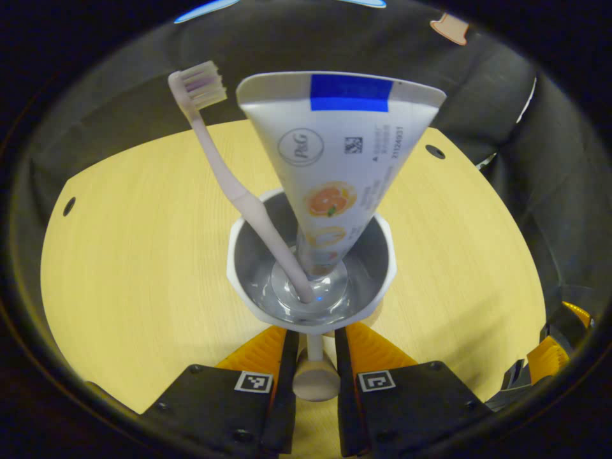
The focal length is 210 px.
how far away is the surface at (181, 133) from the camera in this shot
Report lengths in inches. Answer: 13.1 inches
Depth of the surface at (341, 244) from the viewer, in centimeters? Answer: 8.7 centimeters
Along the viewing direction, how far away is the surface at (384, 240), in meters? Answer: 0.095 meters
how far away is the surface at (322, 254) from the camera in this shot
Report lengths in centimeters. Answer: 9.5 centimeters
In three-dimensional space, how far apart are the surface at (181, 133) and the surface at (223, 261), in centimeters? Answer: 34.8 centimeters
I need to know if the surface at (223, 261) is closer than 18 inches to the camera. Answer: Yes
